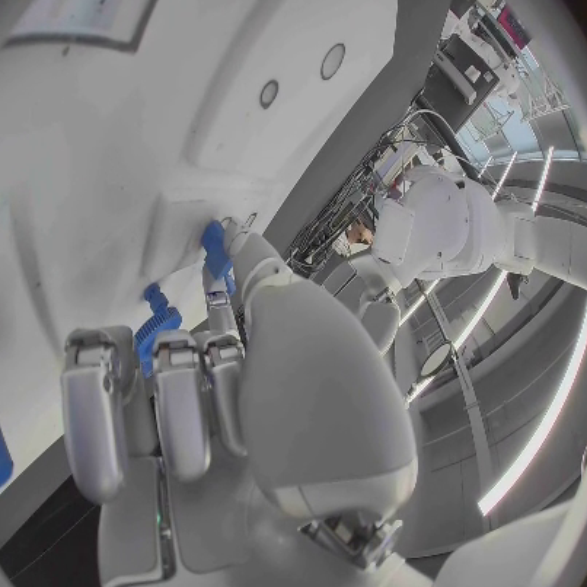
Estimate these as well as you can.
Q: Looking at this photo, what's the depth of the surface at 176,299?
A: The surface at 176,299 sits about 173mm away.
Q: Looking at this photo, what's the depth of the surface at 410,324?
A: The surface at 410,324 sits about 4423mm away.
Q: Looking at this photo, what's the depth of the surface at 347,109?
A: The surface at 347,109 sits about 170mm away.
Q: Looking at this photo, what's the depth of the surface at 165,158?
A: The surface at 165,158 sits about 66mm away.
